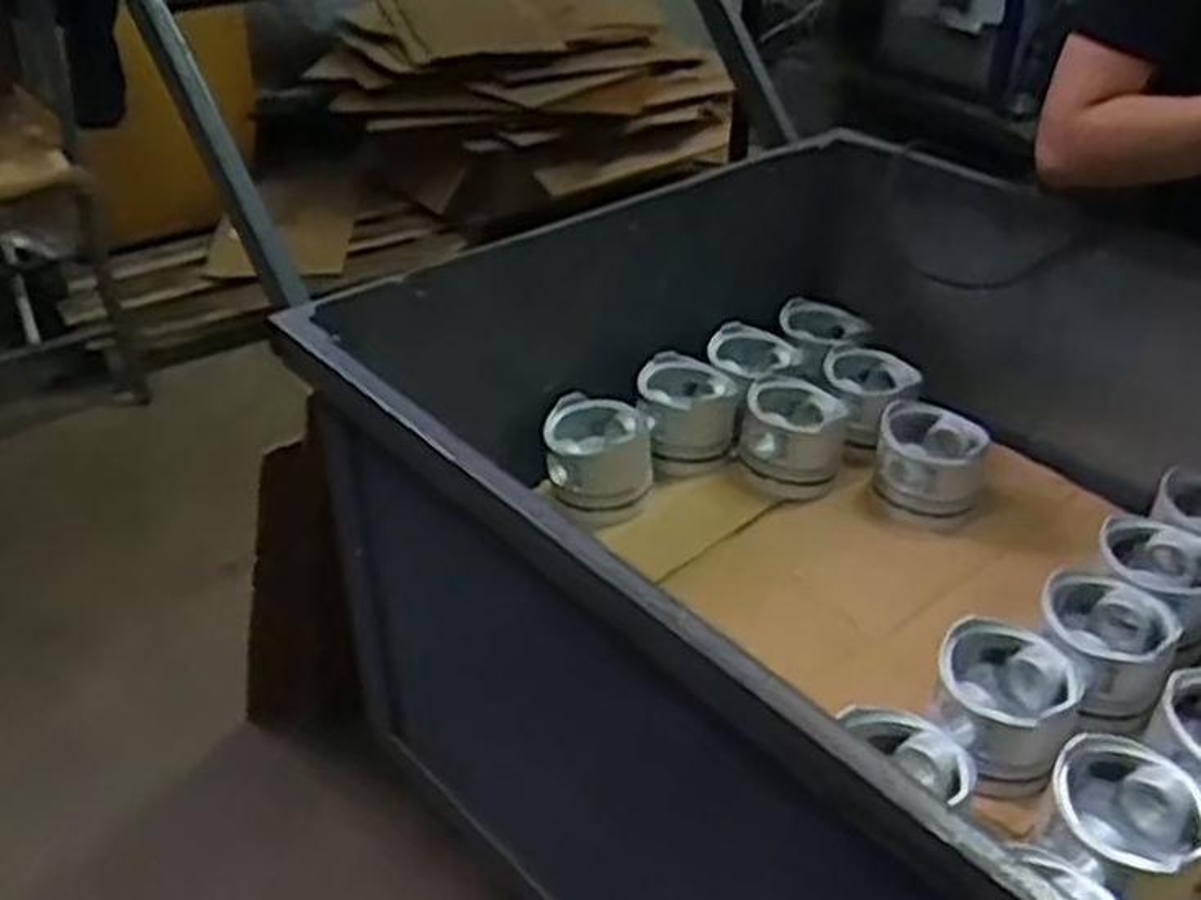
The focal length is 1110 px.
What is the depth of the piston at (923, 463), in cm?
113.8
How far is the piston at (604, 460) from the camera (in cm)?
112.9
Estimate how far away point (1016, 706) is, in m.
0.828
